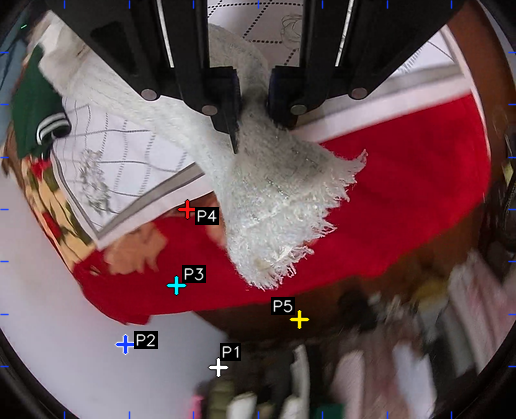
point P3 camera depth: 12.7 in
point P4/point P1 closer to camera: point P4
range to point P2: 26.1 in
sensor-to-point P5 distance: 40.0 in
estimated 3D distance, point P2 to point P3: 34.4 in
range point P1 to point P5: 27.7 in
